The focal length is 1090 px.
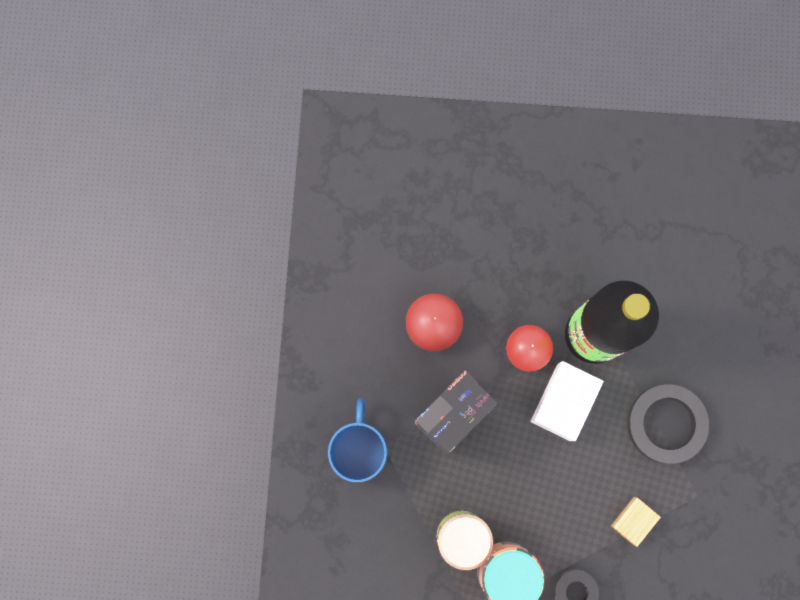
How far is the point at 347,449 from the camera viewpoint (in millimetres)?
1602

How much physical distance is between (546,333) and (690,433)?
261 millimetres

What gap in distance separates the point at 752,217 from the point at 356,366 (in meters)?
0.64

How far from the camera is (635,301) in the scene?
1.32 m

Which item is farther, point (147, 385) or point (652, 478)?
point (147, 385)

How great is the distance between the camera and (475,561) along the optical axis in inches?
58.02

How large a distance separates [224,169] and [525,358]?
97.8 centimetres

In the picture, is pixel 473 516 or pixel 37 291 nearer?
pixel 473 516

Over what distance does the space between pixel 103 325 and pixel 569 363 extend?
1.07 metres

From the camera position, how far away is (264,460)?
7.232 feet

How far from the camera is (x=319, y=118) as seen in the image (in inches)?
66.06

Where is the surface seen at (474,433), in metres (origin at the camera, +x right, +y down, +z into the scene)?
(0.110, 0.197, 1.607)

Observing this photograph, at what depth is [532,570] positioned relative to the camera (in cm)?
145.1

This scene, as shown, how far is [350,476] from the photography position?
159.6 cm

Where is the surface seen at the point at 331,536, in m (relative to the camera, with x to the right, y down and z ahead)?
(-0.100, 0.345, 1.588)

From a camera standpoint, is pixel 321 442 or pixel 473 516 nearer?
pixel 473 516

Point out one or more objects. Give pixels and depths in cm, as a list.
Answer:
- jar (511,573): 145.1 cm
- bottle (612,322): 136.2 cm

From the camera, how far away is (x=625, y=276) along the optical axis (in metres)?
1.64
